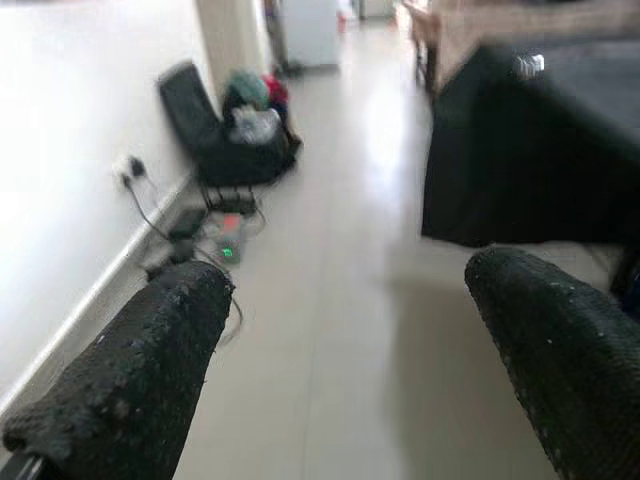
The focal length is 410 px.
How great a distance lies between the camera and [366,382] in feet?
3.063

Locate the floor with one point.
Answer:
(351,299)

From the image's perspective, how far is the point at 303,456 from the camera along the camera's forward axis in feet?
2.726

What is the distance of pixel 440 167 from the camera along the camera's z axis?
0.924 meters

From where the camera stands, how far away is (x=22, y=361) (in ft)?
3.062

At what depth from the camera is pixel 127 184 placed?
4.374ft

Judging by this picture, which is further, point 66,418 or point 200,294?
point 200,294

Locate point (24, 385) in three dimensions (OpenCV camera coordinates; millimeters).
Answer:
(-685, 335, 931)

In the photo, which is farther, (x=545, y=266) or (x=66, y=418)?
(x=545, y=266)

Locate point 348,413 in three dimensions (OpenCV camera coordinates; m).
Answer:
(0.055, 0.380, 0.885)

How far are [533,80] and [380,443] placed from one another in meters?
0.717

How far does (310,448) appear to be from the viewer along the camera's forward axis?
84.0 cm

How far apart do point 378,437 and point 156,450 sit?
0.877 m

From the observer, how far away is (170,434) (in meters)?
0.069

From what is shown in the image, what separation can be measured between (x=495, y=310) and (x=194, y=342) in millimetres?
64

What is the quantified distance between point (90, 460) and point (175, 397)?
0.018 meters

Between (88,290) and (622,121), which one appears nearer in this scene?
(622,121)

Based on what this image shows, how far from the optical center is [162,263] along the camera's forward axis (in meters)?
1.317
